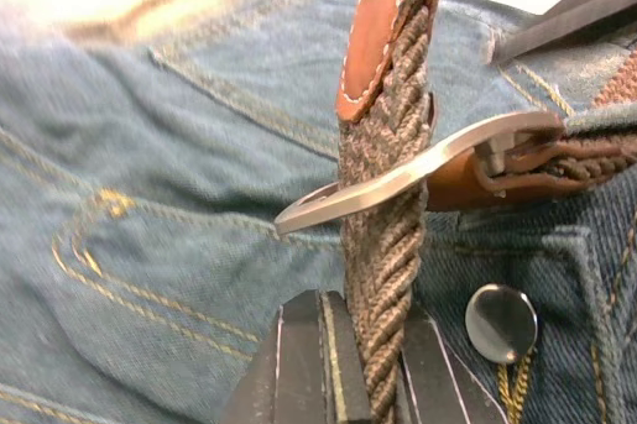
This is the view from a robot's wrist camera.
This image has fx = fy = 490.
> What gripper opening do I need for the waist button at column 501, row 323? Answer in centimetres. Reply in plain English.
To grasp the waist button at column 501, row 323, the gripper must open about 1.5 centimetres.
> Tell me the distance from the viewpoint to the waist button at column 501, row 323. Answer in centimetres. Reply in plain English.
The depth of the waist button at column 501, row 323 is 9.3 centimetres.
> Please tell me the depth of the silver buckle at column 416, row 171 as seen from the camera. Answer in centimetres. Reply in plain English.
The silver buckle at column 416, row 171 is at a depth of 6.6 centimetres.
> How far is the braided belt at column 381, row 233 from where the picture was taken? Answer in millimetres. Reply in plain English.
From the viewpoint of this photo, the braided belt at column 381, row 233 is 71 millimetres away.
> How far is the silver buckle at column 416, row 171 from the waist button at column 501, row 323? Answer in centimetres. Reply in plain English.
The straight-line distance between the silver buckle at column 416, row 171 and the waist button at column 501, row 323 is 4.2 centimetres.
